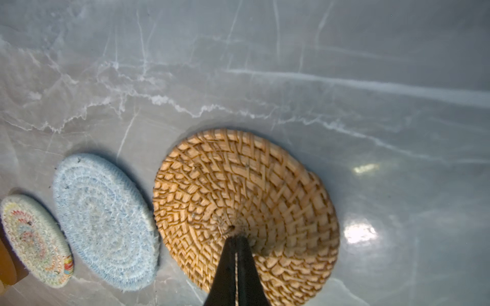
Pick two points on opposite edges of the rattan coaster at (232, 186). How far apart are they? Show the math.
True size ≈ 10.5 cm
Edge pixels: (153, 197), (338, 234)
Apparent size = √((338 - 153)² + (234 - 197)²) = 189 px
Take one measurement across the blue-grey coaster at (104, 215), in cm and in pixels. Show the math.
True size ≈ 10.8 cm
Edge pixels: (68, 156), (144, 286)
Apparent size = √((144 - 68)² + (286 - 156)²) = 151 px
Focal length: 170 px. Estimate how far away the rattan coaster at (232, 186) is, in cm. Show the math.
Depth = focal length · true size / apparent size = 170 · 10.5 / 189 = 9.4 cm
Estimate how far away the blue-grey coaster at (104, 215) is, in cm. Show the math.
Depth = focal length · true size / apparent size = 170 · 10.8 / 151 = 12.2 cm
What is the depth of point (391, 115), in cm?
6.5
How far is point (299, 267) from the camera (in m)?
0.088
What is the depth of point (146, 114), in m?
0.101
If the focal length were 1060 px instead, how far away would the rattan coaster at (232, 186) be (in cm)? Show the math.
Depth = focal length · true size / apparent size = 1060 · 10.5 / 189 = 58.9 cm
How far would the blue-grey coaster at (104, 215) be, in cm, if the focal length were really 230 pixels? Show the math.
Depth = focal length · true size / apparent size = 230 · 10.8 / 151 = 16.5 cm
